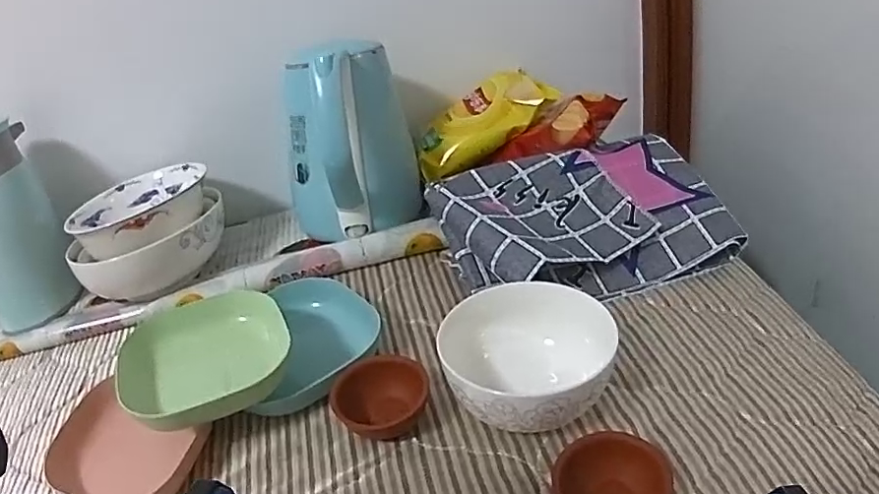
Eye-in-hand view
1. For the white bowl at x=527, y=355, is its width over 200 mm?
No
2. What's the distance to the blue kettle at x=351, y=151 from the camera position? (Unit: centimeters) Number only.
55.2
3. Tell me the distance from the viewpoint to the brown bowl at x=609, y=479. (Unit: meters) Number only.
0.362
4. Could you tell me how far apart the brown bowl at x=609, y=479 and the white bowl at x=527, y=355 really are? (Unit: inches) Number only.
4.8
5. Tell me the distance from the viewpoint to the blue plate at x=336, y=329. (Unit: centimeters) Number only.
51.3
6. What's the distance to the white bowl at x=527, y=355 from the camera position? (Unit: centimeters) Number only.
44.8
